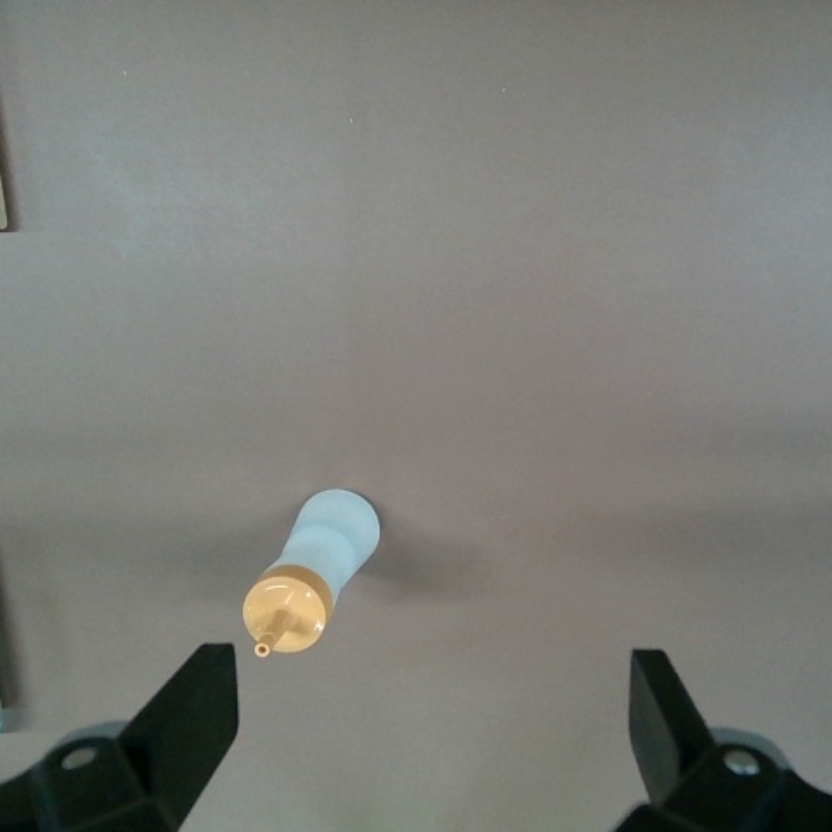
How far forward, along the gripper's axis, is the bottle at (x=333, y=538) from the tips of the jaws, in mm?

325 mm.

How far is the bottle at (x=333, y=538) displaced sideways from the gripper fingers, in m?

Left: 0.096 m.

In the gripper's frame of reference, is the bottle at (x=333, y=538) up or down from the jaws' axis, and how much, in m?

Down: 0.066 m.

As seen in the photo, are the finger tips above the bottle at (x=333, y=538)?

No.

